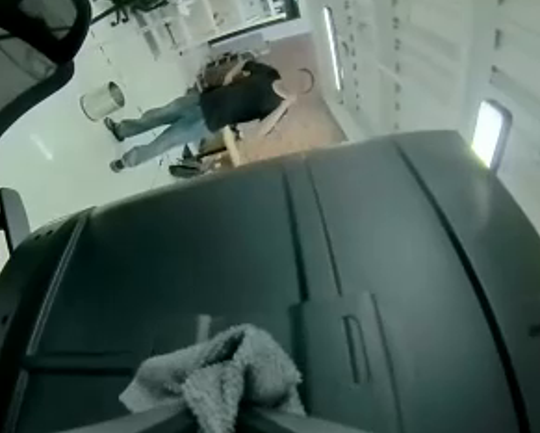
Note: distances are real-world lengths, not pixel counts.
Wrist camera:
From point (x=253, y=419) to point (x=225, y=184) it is 30 cm.
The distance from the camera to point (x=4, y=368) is 20 cm.
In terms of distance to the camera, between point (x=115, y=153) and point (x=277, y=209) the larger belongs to point (x=115, y=153).
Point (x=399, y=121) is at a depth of 323 cm.
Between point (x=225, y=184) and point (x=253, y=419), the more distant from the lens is point (x=225, y=184).
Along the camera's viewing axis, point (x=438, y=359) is 17 cm out.
